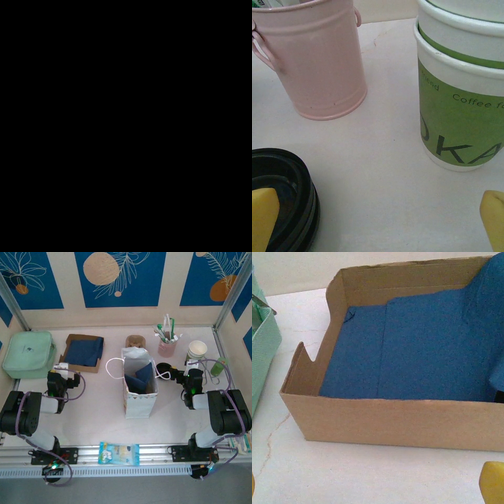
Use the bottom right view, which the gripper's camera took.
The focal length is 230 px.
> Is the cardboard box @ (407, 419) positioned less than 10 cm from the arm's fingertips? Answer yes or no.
yes
